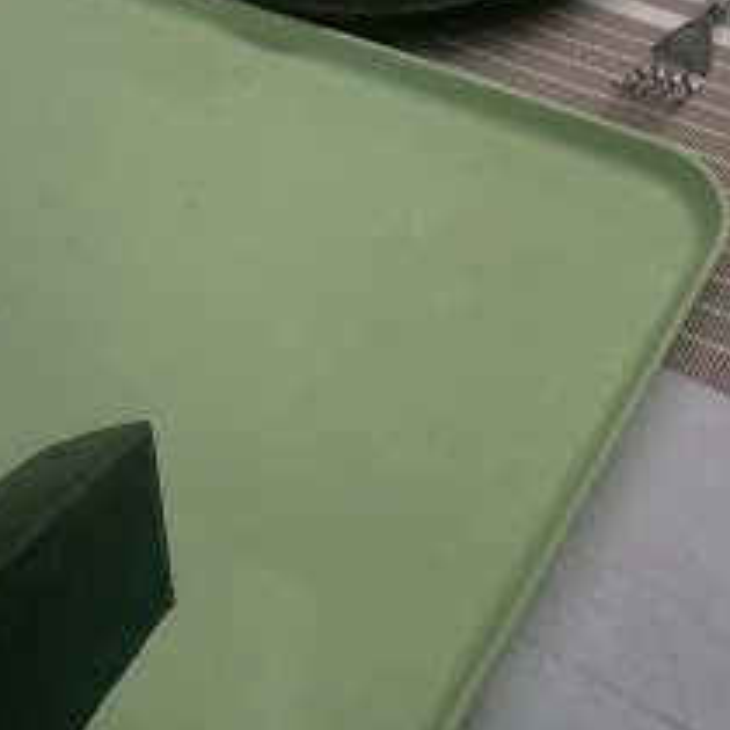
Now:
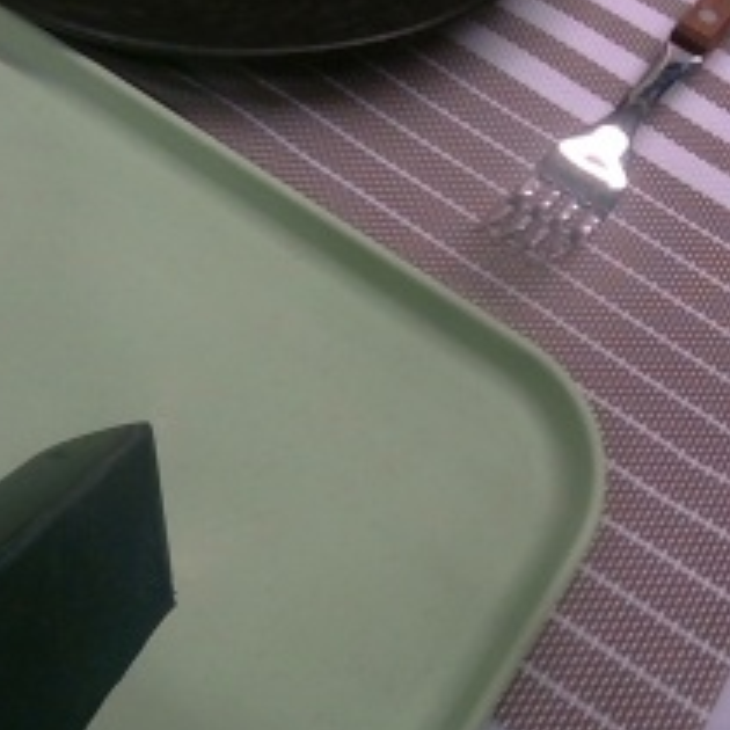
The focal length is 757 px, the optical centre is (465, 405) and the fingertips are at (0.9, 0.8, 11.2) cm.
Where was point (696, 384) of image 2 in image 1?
out of view
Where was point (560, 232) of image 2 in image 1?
[674, 89]
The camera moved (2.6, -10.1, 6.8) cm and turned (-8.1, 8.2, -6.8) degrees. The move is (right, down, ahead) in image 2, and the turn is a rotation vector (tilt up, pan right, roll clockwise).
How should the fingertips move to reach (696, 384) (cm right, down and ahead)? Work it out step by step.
Match in image 1: out of view, so can't triangulate
Estimated depth ≈ 19.2 cm
Right of the camera = (x − centre x) × depth ÷ focal length = (696 − 465) × 19.2 ÷ 757 = 5.9 cm
Down from the camera = (y − centre y) × depth ÷ focal length = (384 − 405) × 19.2 ÷ 757 = -0.5 cm
From the fingertips = (right, down, depth) − fingertips = (5.9, -0.5, 19.2) − (0.9, 0.8, 11.2) = (5.0, -1.3, 8.0) cm
Between the fingers? no
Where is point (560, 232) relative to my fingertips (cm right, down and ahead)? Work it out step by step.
Match in image 1: (674, 89)
Lens distortion: small
Corrected for the turn = (674, 89) rotated by (8.1, -8.2, 6.8) degrees = (615, -10)
Parallax in y = -10 − 232 = -242 px
Pixels from centre = -10 − 405 = -415 px
Depth = (focal length × move down − pixels from centre × move ahead) ÷ parallax = (757 × (-10.1) − (-415) × 6.8) ÷ (-242) = (-7645.7 − (-2822)) ÷ (-242) = -4823.7 ÷ (-242) = 19.9 cm
Right of the camera = (x − centre x) × depth ÷ focal length = (560 − 465) × 19.9 ÷ 757 = 2.5 cm
Down from the camera = (y − centre y) × depth ÷ focal length = (232 − 405) × 19.9 ÷ 757 = -4.5 cm
From the fingertips = (right, down, depth) − fingertips = (2.5, -4.5, 19.9) − (0.9, 0.8, 11.2) = (1.6, -5.3, 8.7) cm
Between the fingers? no
